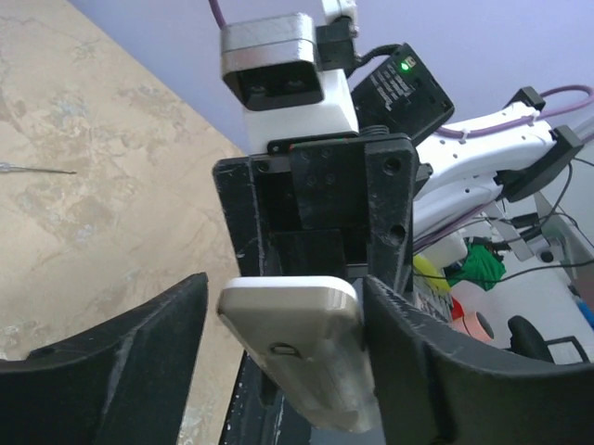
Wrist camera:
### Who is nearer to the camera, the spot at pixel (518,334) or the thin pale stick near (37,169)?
The thin pale stick near (37,169)

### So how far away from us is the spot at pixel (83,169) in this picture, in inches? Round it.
17 in

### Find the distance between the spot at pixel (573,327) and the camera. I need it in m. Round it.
2.18 m

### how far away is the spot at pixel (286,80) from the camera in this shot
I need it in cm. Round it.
16 cm

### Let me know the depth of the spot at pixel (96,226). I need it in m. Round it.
0.40 m

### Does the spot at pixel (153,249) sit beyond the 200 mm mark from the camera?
Yep

